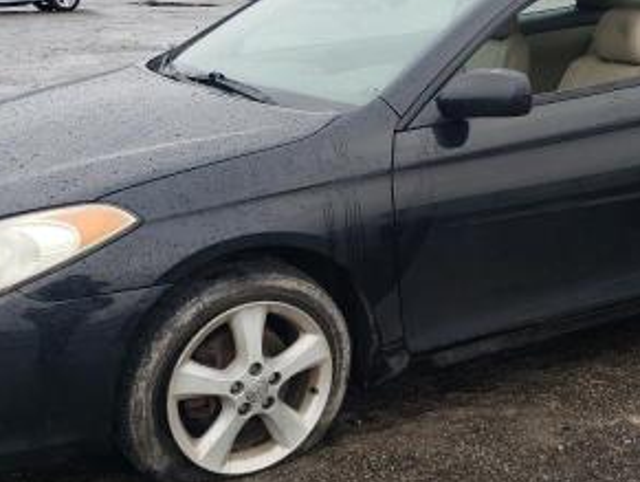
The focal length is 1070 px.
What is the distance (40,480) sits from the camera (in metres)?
3.19

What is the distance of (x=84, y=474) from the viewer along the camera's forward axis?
3.22 meters

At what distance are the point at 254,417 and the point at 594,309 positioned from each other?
1257 millimetres

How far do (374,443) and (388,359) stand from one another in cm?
29

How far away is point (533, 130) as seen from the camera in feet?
11.2

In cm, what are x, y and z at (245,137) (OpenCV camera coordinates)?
(-22, -30, 315)

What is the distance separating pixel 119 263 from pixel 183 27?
64.6ft

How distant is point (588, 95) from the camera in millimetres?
3584

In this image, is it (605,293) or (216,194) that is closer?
(216,194)

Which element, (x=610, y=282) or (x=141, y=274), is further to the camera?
(x=610, y=282)

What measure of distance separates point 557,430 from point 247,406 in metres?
1.04

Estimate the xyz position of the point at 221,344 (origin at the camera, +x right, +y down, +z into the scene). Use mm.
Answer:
(-281, 296, 3095)

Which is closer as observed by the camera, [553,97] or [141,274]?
[141,274]

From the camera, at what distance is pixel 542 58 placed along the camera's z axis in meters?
3.84

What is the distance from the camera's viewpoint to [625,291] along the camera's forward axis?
3.67 meters

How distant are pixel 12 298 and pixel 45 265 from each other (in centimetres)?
12

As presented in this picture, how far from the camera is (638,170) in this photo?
358 cm

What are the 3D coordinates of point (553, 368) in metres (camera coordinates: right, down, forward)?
(0.87, 0.47, 3.93)

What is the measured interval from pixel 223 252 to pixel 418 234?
0.62 meters

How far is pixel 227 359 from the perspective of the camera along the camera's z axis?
10.2 feet

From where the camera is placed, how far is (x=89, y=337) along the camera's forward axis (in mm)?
2829
